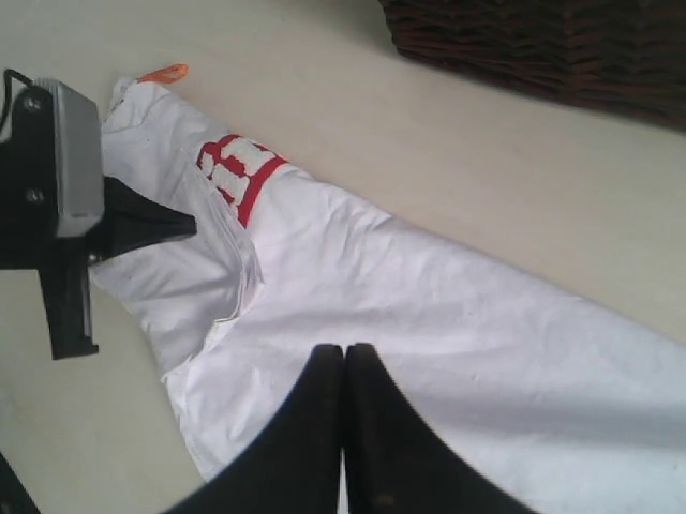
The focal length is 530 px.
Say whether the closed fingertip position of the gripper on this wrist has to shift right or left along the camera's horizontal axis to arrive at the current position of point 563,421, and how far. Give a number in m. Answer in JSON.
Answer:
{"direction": "right", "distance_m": 0.120}

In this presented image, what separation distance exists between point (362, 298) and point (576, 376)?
0.462 feet

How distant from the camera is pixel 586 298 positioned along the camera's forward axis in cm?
31.1

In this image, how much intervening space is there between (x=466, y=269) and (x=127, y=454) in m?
0.296

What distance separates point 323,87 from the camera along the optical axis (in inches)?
18.04

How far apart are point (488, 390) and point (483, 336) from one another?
0.032 meters

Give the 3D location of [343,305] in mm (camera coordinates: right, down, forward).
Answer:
(2, 49, 373)

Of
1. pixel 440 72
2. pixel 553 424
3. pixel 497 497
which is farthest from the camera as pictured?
pixel 440 72

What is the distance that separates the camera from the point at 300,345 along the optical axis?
0.375 metres

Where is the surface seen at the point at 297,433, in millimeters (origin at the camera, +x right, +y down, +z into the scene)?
(-7, 30, 80)

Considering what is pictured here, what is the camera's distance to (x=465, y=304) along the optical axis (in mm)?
337

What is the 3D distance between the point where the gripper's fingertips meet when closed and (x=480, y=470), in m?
0.219

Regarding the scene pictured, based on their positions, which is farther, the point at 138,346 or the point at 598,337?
the point at 138,346

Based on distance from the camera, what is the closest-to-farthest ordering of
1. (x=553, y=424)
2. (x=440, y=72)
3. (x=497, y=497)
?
(x=497, y=497), (x=553, y=424), (x=440, y=72)

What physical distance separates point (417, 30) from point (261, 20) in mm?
201

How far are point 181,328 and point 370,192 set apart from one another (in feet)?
0.619

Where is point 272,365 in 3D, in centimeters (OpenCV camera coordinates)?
(-4.9, 9.3, 37.8)

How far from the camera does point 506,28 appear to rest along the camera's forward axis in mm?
325

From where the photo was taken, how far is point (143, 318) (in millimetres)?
451

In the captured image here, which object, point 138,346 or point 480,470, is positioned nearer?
point 480,470

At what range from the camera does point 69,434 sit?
44.5 cm

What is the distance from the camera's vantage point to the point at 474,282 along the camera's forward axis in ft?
1.108

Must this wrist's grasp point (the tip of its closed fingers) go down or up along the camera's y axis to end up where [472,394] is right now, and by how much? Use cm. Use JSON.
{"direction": "down", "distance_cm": 6.1}

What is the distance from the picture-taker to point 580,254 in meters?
0.322

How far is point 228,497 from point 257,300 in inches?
13.69

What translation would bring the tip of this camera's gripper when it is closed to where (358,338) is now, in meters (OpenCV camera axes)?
(0.010, 0.036, 0.238)

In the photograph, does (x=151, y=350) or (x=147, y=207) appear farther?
(x=151, y=350)
